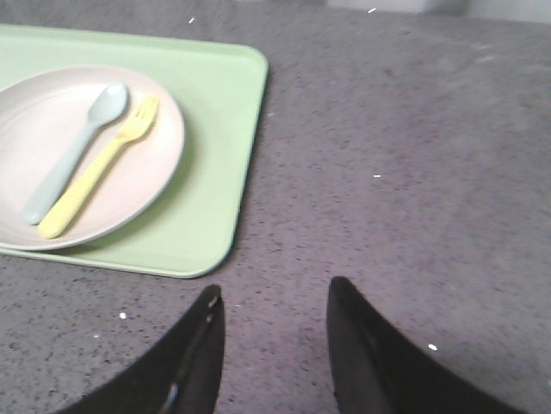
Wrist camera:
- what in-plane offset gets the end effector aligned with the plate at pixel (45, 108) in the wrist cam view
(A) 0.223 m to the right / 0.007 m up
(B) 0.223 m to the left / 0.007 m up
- B
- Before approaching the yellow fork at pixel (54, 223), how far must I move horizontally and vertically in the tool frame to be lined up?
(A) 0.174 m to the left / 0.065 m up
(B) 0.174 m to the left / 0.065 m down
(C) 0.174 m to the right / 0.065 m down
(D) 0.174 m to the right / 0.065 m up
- B
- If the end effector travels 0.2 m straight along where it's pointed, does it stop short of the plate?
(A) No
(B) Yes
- B
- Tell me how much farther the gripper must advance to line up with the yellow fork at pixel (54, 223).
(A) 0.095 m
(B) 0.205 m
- B
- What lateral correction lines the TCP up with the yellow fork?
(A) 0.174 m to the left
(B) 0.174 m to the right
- A
